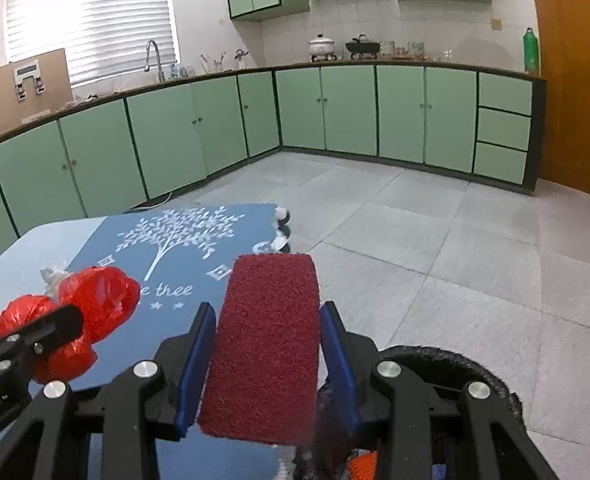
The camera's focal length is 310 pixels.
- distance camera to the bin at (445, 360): 17 inches
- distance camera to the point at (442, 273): 43 inches
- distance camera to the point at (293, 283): 5 inches
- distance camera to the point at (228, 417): 3 inches
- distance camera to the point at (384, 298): 40 inches
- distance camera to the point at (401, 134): 79 inches
